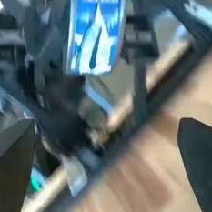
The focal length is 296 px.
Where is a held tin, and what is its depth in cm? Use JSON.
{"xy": [93, 14], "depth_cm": 19.5}
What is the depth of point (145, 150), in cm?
57.0
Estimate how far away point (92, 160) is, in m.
0.63
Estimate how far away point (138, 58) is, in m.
0.31
